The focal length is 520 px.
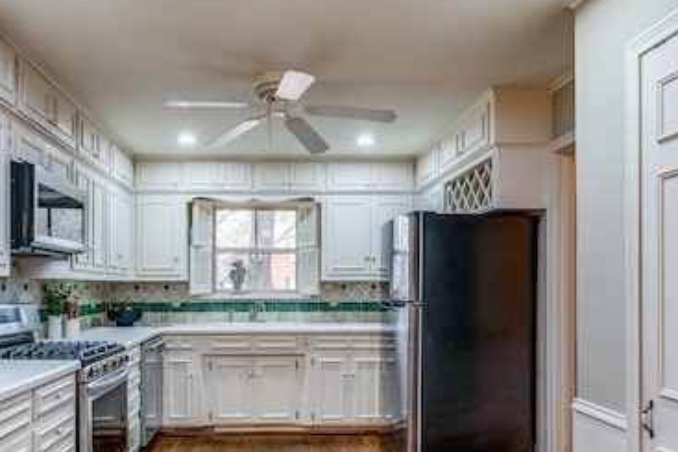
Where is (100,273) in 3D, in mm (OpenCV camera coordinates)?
(-1827, 367, 3797)

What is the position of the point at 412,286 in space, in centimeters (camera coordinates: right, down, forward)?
(44, 39, 329)

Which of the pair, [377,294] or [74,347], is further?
[377,294]

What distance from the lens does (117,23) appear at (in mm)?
2449

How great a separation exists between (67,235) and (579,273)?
275cm

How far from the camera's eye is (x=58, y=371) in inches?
83.2

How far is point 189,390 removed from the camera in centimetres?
423

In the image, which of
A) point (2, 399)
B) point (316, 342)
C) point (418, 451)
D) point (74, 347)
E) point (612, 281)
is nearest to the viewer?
point (2, 399)

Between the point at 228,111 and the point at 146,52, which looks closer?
the point at 146,52

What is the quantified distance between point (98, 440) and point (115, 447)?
30 cm

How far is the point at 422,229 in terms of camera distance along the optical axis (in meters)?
3.33

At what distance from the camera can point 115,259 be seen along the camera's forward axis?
416 cm

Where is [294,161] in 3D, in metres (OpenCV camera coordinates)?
(-0.44, -0.58, 4.97)

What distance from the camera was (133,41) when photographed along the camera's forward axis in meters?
2.63

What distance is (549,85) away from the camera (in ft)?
11.4

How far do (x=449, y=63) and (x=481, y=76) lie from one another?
0.29 meters

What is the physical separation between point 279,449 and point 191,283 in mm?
1805

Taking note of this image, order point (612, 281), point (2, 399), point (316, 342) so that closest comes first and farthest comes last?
1. point (2, 399)
2. point (612, 281)
3. point (316, 342)

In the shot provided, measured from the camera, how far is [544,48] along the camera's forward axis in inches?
116

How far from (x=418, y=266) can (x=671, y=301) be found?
1621 mm

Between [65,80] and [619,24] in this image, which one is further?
[65,80]

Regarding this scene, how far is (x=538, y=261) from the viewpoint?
3445 millimetres

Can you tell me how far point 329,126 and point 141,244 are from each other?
2.08 meters
